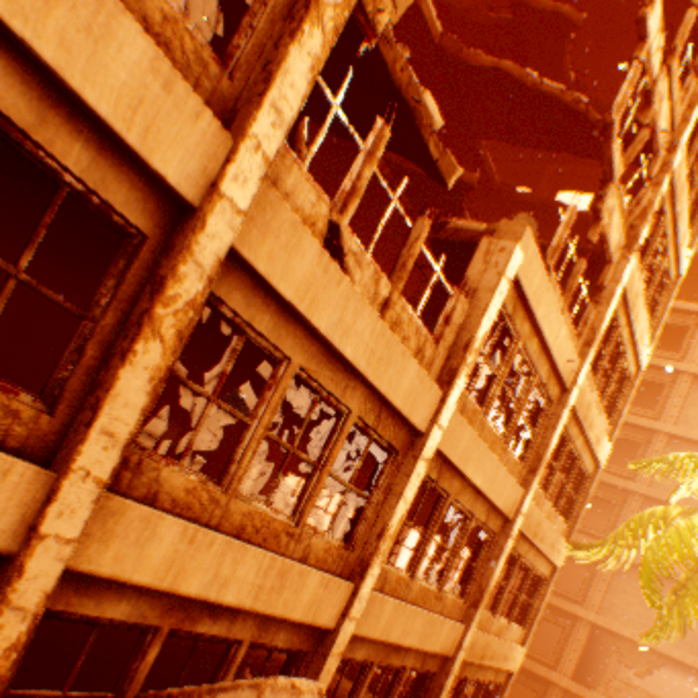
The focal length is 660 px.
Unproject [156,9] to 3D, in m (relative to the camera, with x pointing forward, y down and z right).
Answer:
(5.06, -2.31, -1.36)

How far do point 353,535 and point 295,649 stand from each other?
1.70 m

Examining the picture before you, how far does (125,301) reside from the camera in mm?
5217

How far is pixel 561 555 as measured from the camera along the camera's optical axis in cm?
1688

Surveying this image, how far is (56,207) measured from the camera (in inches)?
187

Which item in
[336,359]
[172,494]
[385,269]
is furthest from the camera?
[385,269]

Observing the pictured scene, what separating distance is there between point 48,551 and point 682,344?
107ft

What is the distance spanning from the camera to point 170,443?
15.5 meters

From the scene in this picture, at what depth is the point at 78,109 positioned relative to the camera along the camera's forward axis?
15.5 feet

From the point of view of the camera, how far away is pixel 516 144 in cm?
1782

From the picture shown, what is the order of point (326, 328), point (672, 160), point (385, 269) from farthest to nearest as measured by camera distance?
point (385, 269), point (672, 160), point (326, 328)

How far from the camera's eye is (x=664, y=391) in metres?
31.2

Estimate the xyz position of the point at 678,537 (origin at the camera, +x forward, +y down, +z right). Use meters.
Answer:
(13.30, 4.01, 6.90)

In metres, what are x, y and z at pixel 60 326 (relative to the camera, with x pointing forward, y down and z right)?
(12.90, -0.33, -5.60)

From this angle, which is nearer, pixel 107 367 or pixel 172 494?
pixel 107 367

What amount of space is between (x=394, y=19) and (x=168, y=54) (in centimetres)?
632

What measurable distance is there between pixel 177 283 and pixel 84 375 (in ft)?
3.33

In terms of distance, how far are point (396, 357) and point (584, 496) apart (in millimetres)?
11628

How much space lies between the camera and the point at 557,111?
52.5ft

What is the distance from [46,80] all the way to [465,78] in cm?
1396

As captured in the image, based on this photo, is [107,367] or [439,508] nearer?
[107,367]

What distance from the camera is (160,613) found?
6051 millimetres

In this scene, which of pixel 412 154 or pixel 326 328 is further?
pixel 412 154
